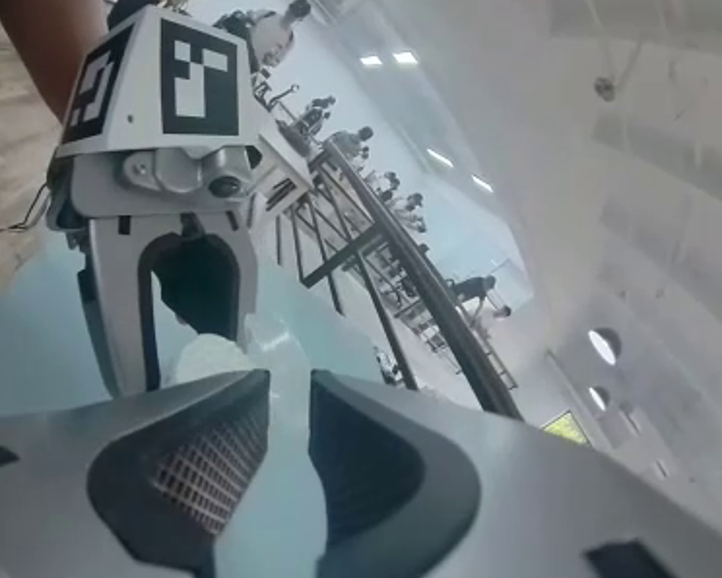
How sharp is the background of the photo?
Somewhat blurry and hazy.
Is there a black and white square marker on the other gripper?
Yes, there is.
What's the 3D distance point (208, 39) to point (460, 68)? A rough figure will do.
About 3527 mm.
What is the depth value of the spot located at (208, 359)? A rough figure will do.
About 134 mm.
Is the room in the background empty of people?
No, several people can be seen in the background.
